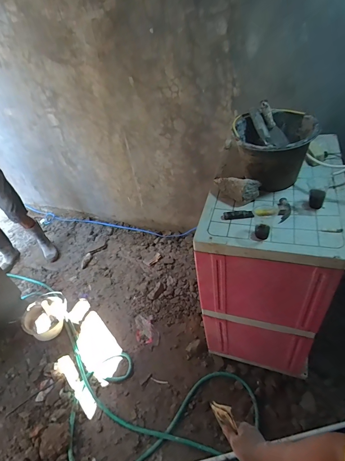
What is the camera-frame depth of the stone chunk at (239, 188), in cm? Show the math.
Opposite edges: (213, 181), (260, 186)
Physical span across the line of sight ≈ 17.0 cm
Apparent span = √((260 - 213)² + (186 - 181)²) = 47 px
Focal length ≈ 280 px
Distance from the camera = focal length × physical span / apparent span = 280 × 17.0 / 47 = 101.3 cm
